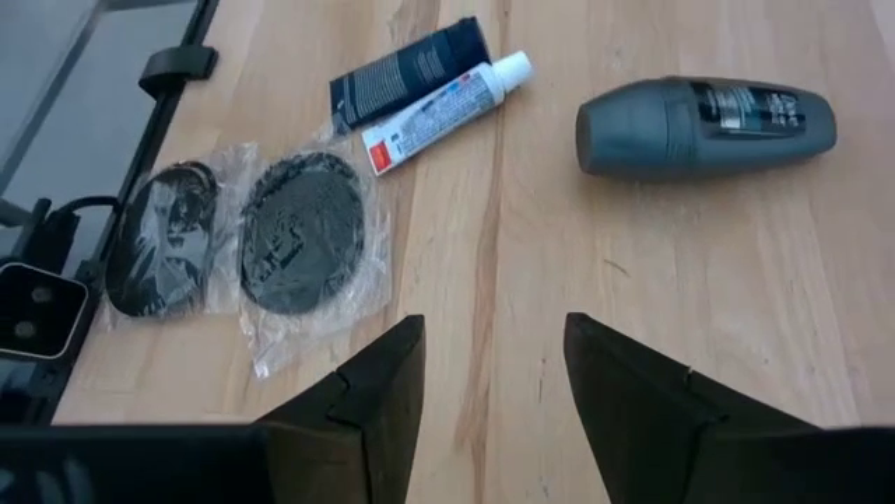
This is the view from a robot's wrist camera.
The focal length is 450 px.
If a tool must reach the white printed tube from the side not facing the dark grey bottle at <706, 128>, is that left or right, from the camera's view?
left

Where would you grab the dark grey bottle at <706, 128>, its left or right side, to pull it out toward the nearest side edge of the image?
right

